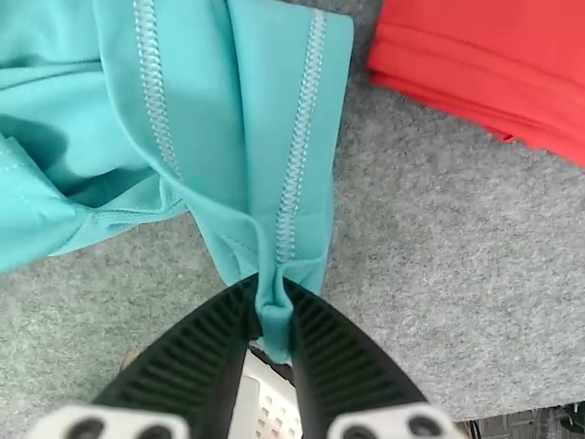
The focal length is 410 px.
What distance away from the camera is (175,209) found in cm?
18.6

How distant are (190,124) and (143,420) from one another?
9.9 centimetres

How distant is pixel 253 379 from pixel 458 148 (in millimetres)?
161

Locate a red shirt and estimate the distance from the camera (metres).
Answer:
(494, 63), 0.148 metres

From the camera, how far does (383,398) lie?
0.083m

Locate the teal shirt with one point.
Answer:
[183, 110]

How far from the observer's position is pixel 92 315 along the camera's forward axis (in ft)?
0.745

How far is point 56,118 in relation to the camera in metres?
0.160

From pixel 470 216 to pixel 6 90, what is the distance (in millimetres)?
206

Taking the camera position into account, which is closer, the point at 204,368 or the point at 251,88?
the point at 204,368

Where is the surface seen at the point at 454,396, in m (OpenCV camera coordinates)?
(0.092, 0.106, 0.248)

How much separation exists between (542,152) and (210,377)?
178 mm

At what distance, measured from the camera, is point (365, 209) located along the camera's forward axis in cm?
20.2

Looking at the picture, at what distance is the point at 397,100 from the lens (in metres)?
0.182

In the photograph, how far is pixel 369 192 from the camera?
0.651ft

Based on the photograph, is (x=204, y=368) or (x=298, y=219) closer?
(x=204, y=368)

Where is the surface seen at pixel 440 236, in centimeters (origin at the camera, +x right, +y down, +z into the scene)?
(7.0, 0.8, 20.8)

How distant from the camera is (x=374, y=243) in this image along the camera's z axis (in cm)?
20.9

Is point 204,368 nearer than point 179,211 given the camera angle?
Yes
